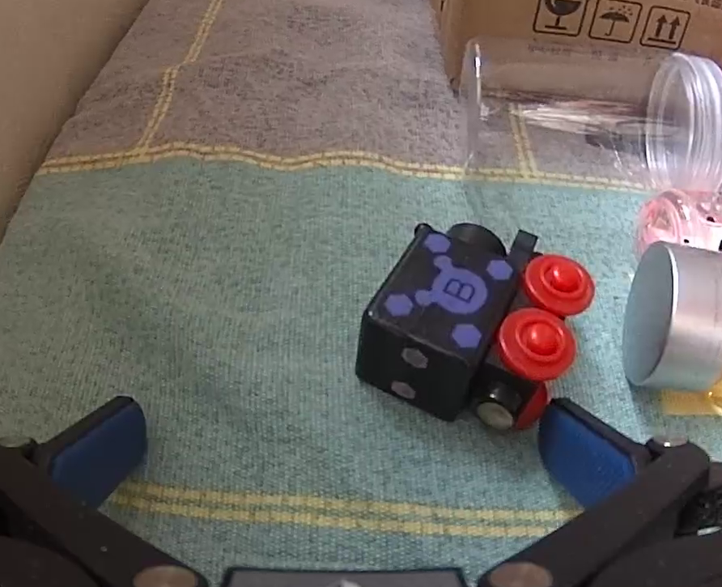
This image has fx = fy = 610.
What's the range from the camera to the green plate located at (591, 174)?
I can't answer that: there isn't a green plate in the photo.
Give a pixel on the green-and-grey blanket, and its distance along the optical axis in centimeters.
(205, 285), 18 cm
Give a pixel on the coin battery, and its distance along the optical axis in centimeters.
I can't answer that: there isn't a coin battery in the photo.
